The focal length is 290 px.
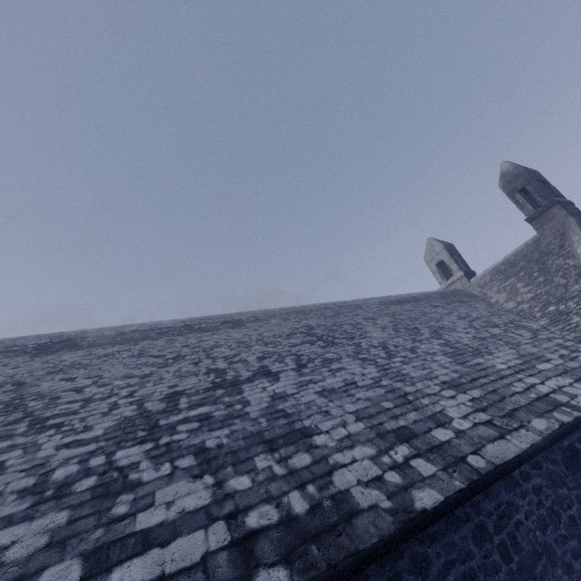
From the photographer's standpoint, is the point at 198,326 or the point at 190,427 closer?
the point at 190,427

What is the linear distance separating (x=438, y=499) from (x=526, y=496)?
5.89 ft

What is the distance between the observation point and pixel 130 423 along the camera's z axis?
16.1 feet

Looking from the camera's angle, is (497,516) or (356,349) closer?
(497,516)

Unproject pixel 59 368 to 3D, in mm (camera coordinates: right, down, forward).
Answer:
(-5673, 1906, 7133)

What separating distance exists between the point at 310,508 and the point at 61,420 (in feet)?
14.7

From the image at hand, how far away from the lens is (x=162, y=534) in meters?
3.06

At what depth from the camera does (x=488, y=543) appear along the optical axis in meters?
3.62

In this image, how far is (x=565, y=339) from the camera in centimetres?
923

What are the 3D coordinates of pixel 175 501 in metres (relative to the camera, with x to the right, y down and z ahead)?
(-1.36, 2.49, 3.43)

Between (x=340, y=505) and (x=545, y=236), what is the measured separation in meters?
15.7

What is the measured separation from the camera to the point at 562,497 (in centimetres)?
439

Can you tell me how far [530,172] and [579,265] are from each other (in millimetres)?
5830

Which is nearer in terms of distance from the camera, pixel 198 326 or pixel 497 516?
pixel 497 516

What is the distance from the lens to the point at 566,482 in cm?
457

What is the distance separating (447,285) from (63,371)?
19.3 metres

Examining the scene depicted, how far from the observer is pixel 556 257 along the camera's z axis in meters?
12.2

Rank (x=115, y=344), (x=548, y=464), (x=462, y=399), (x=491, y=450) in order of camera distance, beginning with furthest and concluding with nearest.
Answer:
(x=115, y=344)
(x=462, y=399)
(x=548, y=464)
(x=491, y=450)

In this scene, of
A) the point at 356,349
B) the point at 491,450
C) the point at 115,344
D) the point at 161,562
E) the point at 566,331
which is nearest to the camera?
the point at 161,562

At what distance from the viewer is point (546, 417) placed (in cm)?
520

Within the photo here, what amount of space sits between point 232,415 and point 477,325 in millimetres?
9502

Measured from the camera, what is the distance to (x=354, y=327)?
33.4ft

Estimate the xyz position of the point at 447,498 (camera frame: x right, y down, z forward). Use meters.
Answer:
(1.91, 2.54, 3.54)
